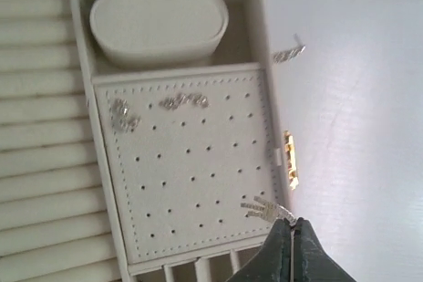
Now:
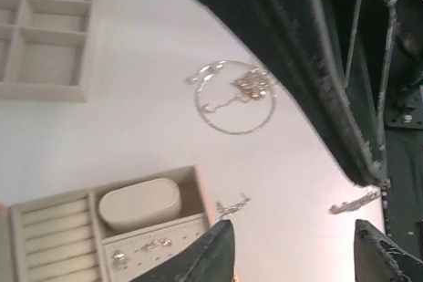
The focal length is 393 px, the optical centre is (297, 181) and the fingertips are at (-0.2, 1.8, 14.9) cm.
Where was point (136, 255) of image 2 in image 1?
[150, 112]
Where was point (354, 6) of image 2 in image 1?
out of view
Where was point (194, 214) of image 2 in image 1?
[246, 63]
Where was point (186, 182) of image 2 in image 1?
[234, 0]
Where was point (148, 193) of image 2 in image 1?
[177, 11]
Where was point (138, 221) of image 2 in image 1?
[157, 57]
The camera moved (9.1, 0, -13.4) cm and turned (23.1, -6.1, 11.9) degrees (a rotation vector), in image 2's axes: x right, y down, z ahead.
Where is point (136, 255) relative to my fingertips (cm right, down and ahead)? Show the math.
In image 1: (150, 112)
Lens distortion: small
With the camera's turn undone = (150, 112) rotated by (-23.1, 6.1, -11.9) degrees = (199, 299)
Disparity in x = 199 - 136 = 63 px
Pixels from centre = 199 - 297 = -98 px
Depth = (focal length * move right - pixels from centre * move ahead) / disparity = (393 * 9.1 - (-98) * (-13.4)) / 63 = (3576.3 - 1313.2) / 63 = 2263.1 / 63 = 35.9 cm
Right of the camera = (x - centre x) * depth / focal length = (136 - 297) * 35.9 / 393 = -14.7 cm
Down from the camera = (y - centre y) * depth / focal length = (255 - 181) * 35.9 / 393 = 6.8 cm
Offset = (right, down, depth) - fingertips = (-14.7, 6.8, 35.9) - (-0.2, 1.8, 14.9) = (-14.5, 5.0, 21.0) cm
Is that point where the fingertips would close? no
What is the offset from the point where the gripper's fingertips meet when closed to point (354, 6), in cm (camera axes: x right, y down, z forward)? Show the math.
In image 1: out of view, so can't triangulate
Depth ≈ 14.9 cm
Right of the camera = (x - centre x) * depth / focal length = (354 - 297) * 14.9 / 393 = 2.2 cm
Down from the camera = (y - centre y) * depth / focal length = (6 - 181) * 14.9 / 393 = -6.6 cm
Offset = (right, down, depth) - fingertips = (2.2, -6.6, 14.9) - (-0.2, 1.8, 14.9) = (2.4, -8.4, 0.0) cm
Is that point where the fingertips would close? no
